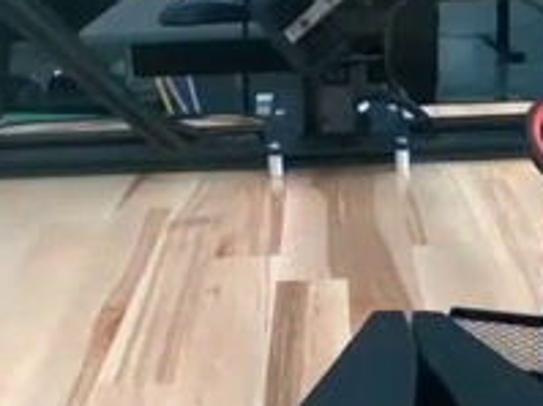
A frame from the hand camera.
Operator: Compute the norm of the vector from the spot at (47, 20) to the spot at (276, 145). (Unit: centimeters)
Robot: 20.7 centimeters
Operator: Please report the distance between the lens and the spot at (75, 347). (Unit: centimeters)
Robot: 48.3 centimeters
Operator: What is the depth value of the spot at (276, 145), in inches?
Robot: 29.0 inches
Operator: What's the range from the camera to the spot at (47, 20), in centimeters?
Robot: 71.1 centimeters
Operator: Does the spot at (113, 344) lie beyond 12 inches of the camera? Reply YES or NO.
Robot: YES
